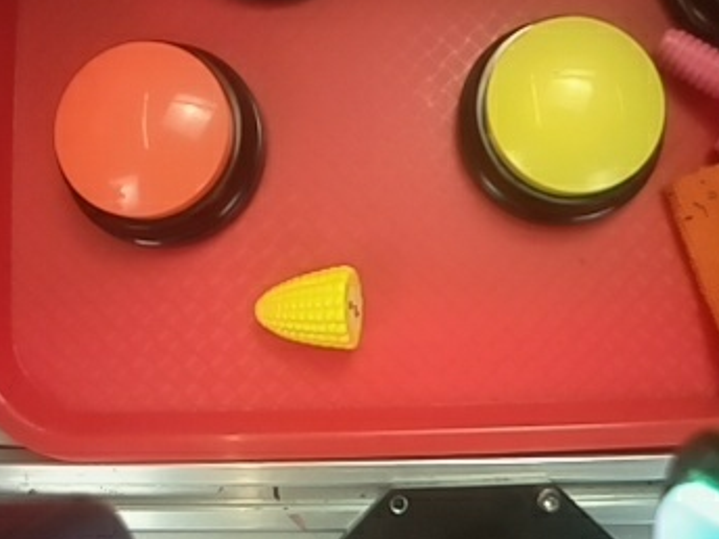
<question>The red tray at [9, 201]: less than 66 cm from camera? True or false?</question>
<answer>true</answer>
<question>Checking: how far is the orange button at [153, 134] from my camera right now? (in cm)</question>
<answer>27.5 cm</answer>
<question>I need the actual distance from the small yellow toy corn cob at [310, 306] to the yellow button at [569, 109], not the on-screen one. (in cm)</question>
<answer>13.1 cm</answer>
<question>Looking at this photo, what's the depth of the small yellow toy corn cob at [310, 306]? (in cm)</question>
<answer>27.5 cm</answer>
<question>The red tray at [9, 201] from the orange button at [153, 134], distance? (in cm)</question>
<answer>8.9 cm</answer>
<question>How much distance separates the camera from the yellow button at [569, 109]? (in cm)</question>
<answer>27.6 cm</answer>
